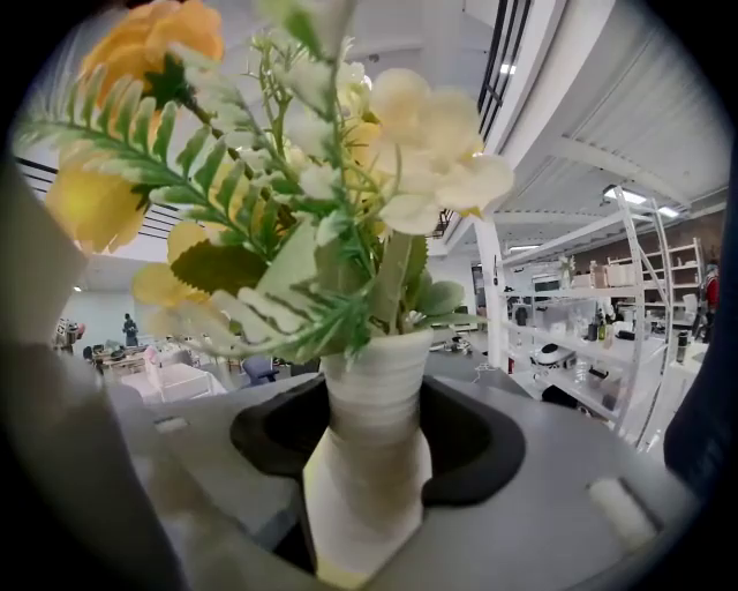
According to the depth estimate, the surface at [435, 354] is 340 cm from the camera.
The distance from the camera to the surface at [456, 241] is 386 cm.
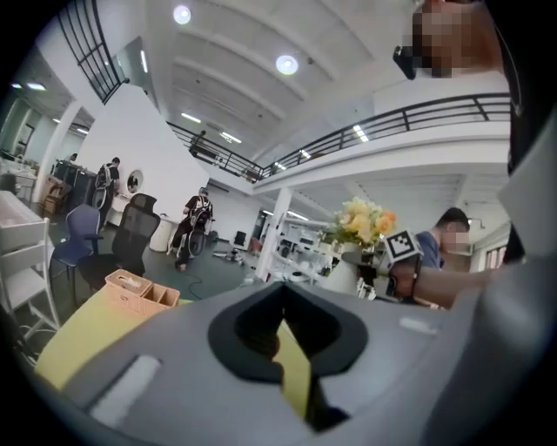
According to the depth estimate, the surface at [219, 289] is 196 cm from the camera.
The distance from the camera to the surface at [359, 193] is 259 cm.
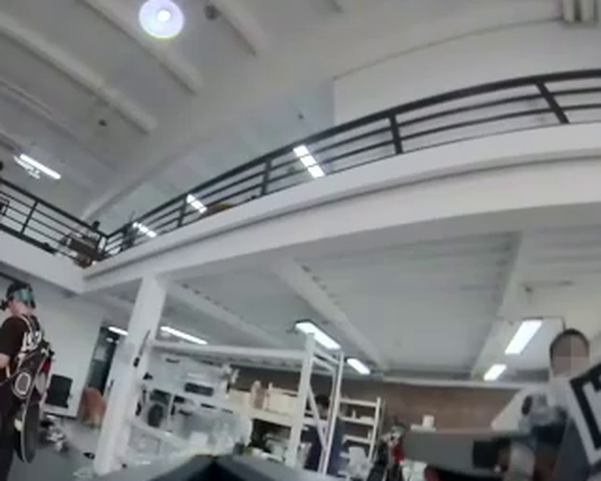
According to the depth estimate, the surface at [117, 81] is 491 cm from the camera.
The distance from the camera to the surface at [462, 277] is 291 cm.
